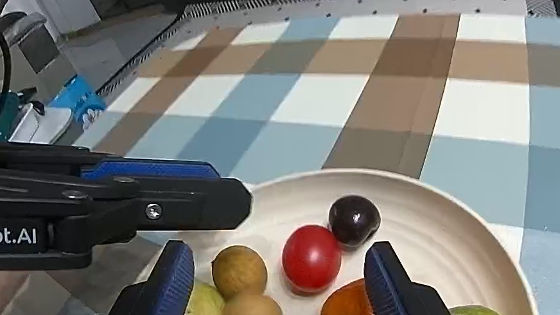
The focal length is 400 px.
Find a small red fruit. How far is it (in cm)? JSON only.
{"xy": [311, 255], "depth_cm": 17.1}
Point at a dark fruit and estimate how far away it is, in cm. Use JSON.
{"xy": [354, 218], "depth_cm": 17.8}
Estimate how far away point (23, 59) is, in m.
1.14
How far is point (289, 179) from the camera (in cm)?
21.2
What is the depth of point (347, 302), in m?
0.14
